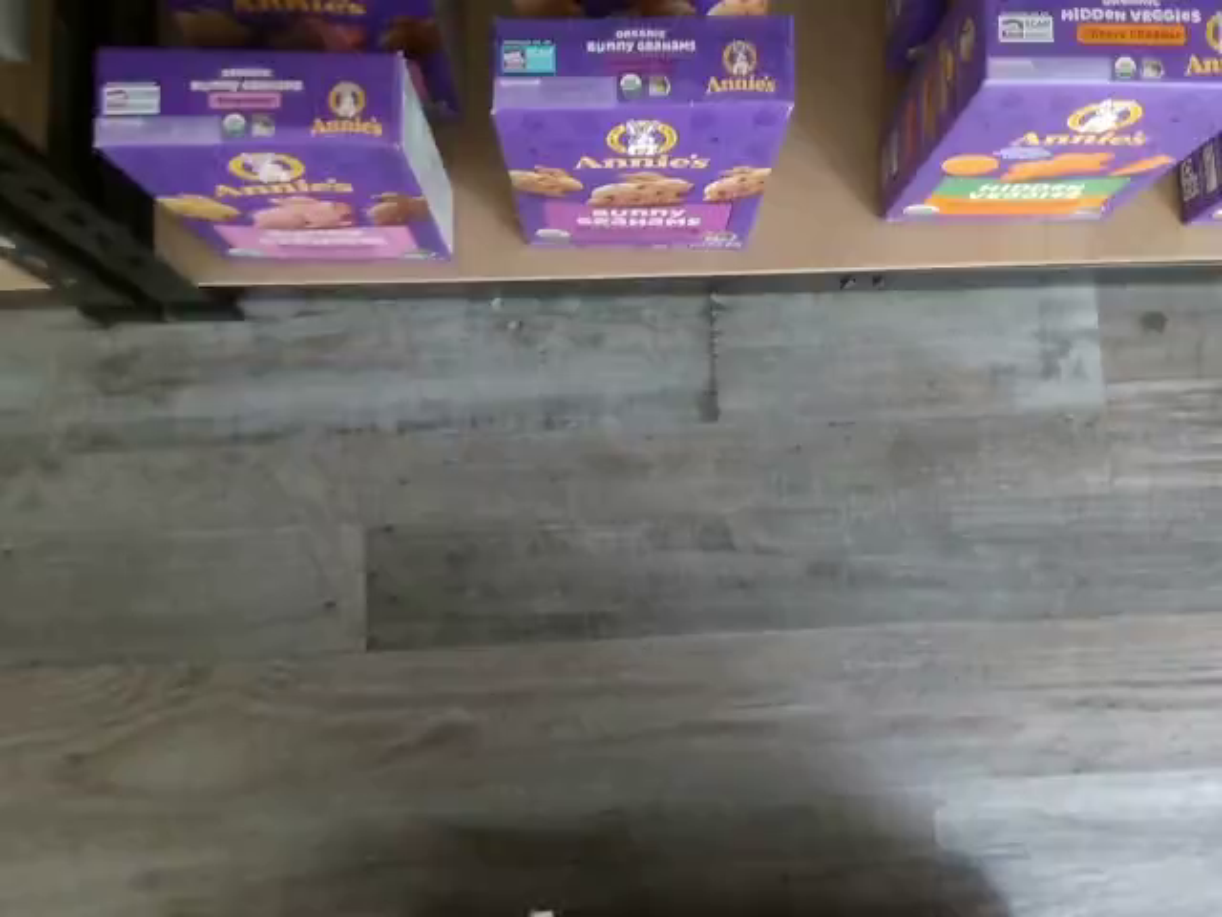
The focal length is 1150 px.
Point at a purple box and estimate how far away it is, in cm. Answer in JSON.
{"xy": [642, 125], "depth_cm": 54.6}
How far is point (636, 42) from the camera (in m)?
0.532
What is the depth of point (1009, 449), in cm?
77.9
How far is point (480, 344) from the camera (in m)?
0.789
